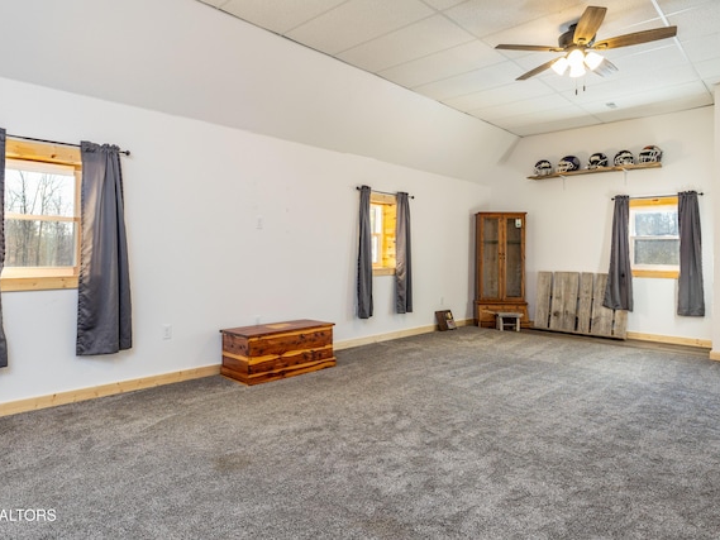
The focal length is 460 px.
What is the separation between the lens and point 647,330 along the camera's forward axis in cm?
688

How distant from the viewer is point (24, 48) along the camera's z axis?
3.34 m

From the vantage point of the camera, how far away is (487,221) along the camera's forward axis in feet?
26.6

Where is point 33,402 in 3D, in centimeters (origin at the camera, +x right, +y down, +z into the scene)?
(-257, 104, 357)

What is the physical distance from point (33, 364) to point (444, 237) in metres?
5.87

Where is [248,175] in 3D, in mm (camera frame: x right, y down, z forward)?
(-1211, -1030, 4998)

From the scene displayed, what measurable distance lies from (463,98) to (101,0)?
4.13 meters

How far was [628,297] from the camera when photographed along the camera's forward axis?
22.6 feet

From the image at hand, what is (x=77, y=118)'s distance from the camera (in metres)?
3.80

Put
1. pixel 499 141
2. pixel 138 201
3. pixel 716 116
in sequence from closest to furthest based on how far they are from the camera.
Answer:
pixel 138 201, pixel 716 116, pixel 499 141

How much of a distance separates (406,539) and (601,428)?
207 cm

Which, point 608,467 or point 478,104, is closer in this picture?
point 608,467

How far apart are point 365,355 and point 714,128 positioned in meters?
5.15

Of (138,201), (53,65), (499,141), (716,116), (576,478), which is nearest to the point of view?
(576,478)

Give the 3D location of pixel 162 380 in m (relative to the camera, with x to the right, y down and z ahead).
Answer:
(-1.87, 1.04, 4.33)

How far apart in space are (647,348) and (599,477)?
175 inches

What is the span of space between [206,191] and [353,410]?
2598 mm

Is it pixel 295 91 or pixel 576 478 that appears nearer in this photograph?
pixel 576 478

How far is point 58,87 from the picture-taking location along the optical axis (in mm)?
3680

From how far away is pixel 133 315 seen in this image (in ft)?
13.6

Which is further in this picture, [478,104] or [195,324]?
[478,104]

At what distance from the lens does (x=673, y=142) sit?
6627 mm

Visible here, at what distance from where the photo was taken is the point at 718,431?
11.1ft
